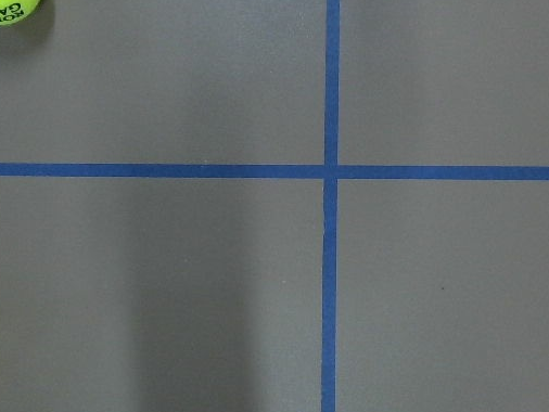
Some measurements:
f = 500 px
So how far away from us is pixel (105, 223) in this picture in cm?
38.0

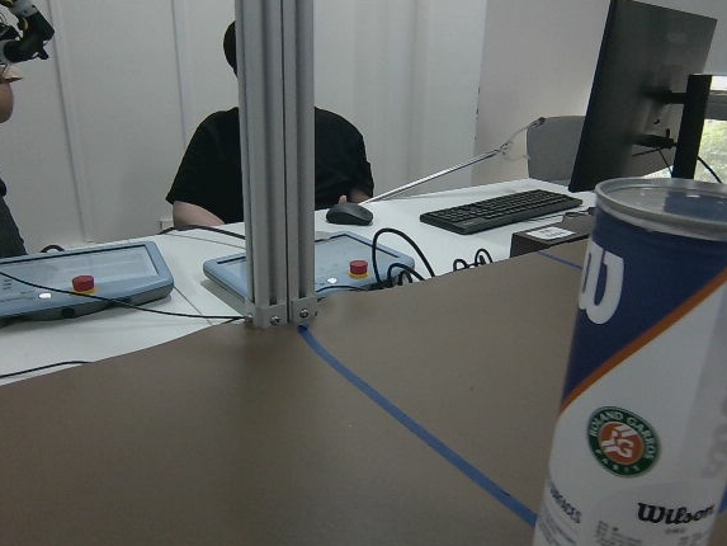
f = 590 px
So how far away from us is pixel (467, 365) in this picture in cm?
52.5

